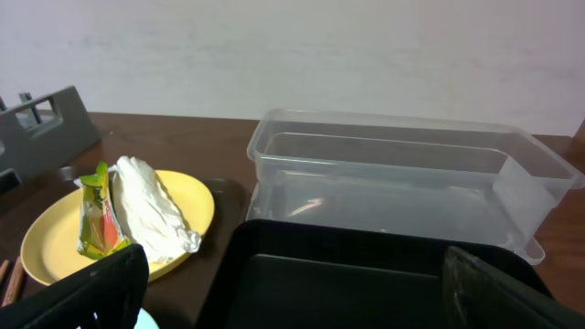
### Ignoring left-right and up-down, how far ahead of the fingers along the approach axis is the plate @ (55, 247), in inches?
about 6.6 in

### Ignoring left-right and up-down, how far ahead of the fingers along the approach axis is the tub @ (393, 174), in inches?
about 7.0 in

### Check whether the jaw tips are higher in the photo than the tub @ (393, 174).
no

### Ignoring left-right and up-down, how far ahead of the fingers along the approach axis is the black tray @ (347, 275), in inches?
about 5.8 in

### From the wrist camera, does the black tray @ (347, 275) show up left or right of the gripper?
right

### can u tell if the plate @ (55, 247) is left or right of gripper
left

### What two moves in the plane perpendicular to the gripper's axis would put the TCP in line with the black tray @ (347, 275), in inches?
right 2.2 in / down 5.9 in

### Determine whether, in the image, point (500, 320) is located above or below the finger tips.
below

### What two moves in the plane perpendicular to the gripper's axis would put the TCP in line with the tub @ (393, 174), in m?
right 0.096 m / down 0.053 m

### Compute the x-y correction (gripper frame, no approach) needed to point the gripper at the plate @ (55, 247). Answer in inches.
left 9.6 in / down 5.3 in

